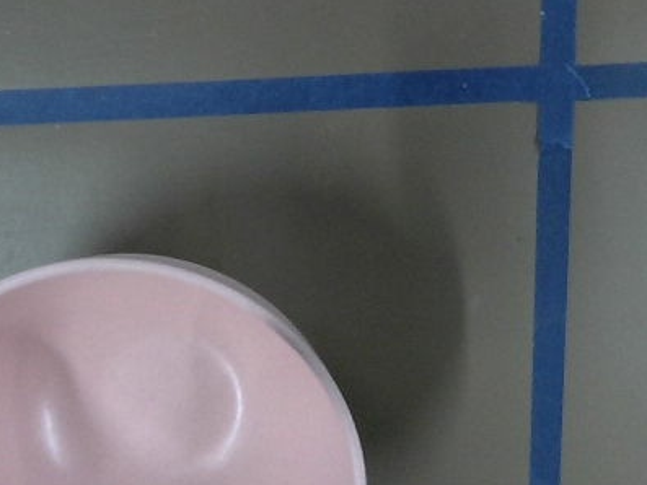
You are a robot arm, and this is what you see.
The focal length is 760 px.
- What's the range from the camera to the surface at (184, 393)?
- 0.233 m
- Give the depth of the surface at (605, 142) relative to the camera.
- 0.222 m
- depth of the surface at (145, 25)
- 0.212 m
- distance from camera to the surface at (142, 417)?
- 0.236 m
